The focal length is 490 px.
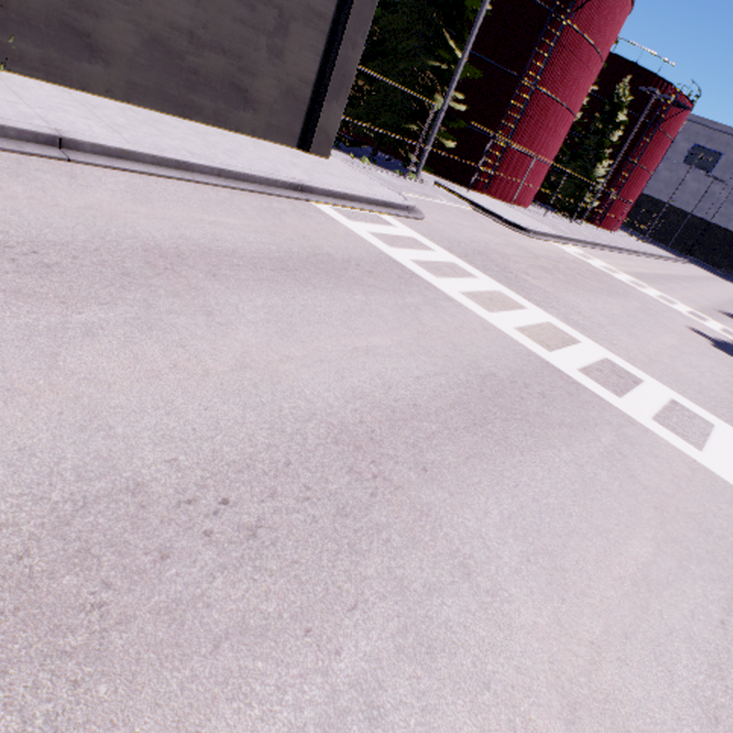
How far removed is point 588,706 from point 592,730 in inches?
5.6

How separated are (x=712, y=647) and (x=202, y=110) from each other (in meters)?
14.8

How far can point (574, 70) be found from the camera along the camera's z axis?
2668 centimetres

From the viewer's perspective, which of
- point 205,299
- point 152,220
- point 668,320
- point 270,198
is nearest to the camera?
point 205,299

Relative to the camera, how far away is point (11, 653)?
226 cm

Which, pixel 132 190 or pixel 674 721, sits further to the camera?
pixel 132 190

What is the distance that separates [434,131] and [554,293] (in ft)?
37.1

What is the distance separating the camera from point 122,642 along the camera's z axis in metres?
2.45

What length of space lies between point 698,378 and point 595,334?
2748mm

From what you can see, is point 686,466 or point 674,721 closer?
point 674,721

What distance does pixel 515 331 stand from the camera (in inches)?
354

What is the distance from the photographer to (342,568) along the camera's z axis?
3.25 meters

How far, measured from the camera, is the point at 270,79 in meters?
13.8

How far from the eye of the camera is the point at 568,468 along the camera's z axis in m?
5.44

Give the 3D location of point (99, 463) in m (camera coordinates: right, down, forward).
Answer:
(-1.76, 0.64, 3.29)

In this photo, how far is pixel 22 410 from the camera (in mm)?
3435

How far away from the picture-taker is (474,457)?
16.2 ft

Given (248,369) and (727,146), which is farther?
(727,146)

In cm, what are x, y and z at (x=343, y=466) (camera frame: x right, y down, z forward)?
(-19, 85, 411)

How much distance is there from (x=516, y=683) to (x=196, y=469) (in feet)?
8.33

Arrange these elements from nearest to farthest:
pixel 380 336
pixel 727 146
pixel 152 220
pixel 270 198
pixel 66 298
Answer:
pixel 66 298 < pixel 380 336 < pixel 152 220 < pixel 270 198 < pixel 727 146

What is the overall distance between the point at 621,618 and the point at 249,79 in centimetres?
1473

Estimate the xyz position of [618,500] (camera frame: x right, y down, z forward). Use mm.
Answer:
(2789, 1475, 5249)
